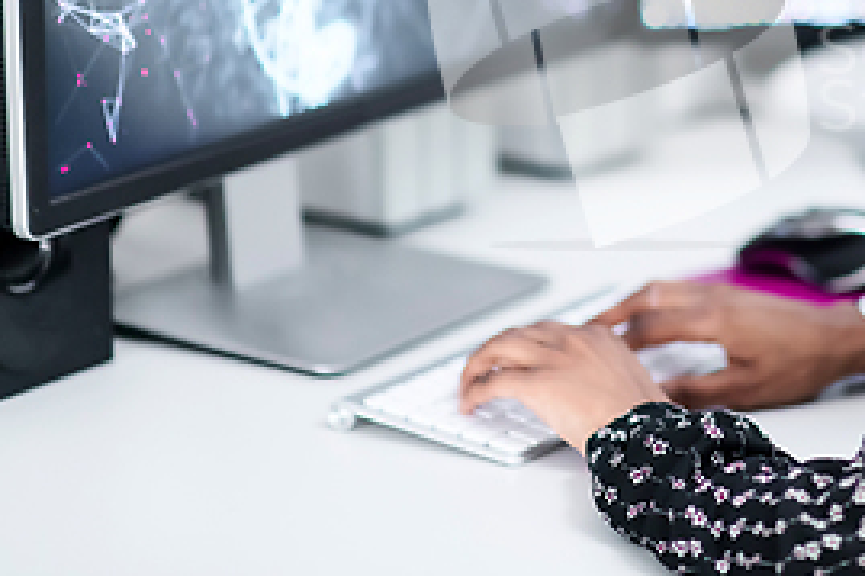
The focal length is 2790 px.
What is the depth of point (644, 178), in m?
2.049
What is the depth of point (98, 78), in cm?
160.8
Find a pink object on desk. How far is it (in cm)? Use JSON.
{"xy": [811, 291], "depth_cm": 183.2}
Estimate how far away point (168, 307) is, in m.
1.768
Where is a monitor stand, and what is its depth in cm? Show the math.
Position in the image: (307, 284)
Edges: (120, 291), (541, 288)
Span in pixels = √((541 − 120)² + (291 − 288)²) = 421 px
Real span ≈ 27.2 cm
Depth = focal length × real span ÷ span in pixels = 2790 × 27.2 ÷ 421 = 180.3 cm
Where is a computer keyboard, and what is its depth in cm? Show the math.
Position in the image: (496, 416)
Edges: (332, 426), (721, 352)
Span in pixels = √((721 − 332)² + (426 − 352)²) = 396 px
Real span ≈ 23.0 cm
Depth = focal length × real span ÷ span in pixels = 2790 × 23.0 ÷ 396 = 162.0 cm
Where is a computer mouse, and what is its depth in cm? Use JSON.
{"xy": [837, 249], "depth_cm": 184.7}
